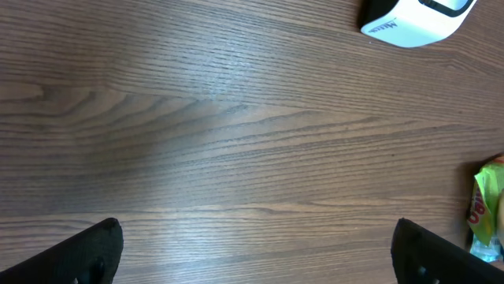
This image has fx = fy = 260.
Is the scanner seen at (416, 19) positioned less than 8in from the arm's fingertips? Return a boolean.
False

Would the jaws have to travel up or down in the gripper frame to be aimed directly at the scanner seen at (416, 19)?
Up

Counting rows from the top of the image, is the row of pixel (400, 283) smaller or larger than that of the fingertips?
Larger

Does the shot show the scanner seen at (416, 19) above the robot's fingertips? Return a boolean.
True

